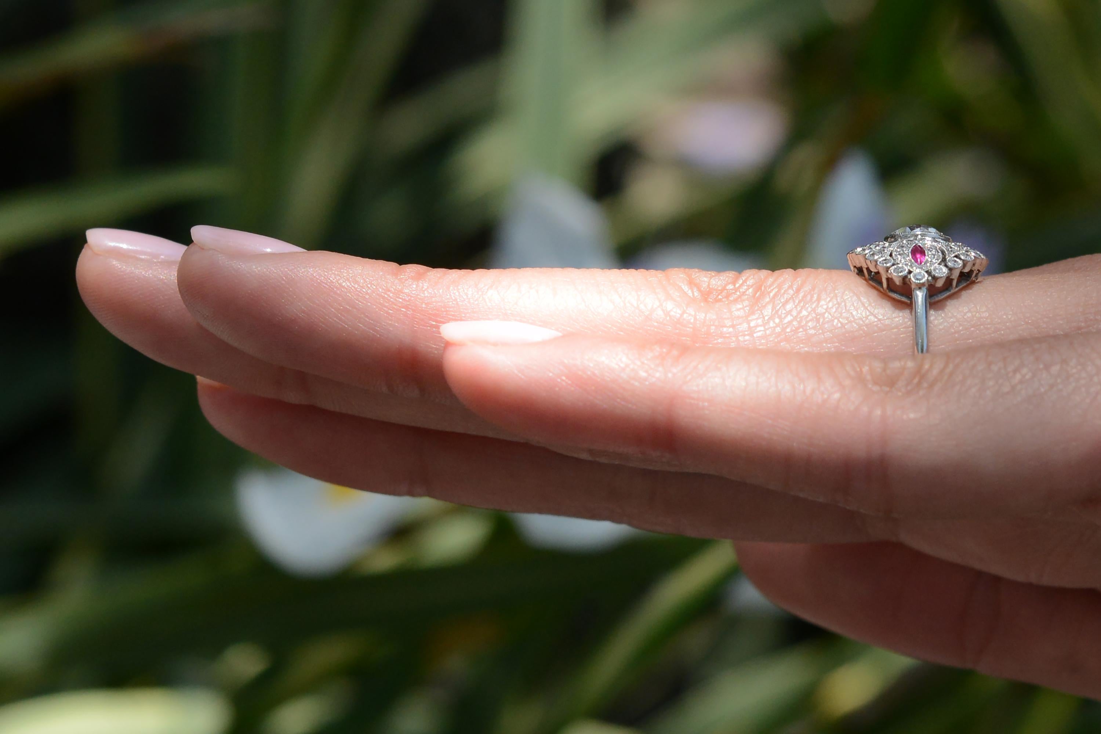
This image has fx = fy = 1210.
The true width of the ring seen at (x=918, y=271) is 1.5 centimeters.
